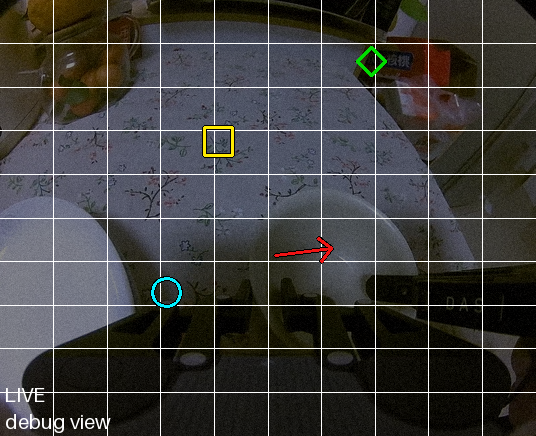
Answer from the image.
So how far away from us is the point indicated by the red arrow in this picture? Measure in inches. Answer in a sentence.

It's 7.4 inches away.

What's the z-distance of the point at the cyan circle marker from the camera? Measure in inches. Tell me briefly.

Somewhere near 6.6 inches.

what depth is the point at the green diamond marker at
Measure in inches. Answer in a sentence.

It's about 23.3 inches away.

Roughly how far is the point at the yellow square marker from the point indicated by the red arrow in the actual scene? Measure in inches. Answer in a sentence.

The distance is about 6.3 inches.

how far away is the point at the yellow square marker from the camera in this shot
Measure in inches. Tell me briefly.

Around 9.8 inches.

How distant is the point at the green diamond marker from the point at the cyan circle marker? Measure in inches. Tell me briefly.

About 31.7 inches, straight-line.

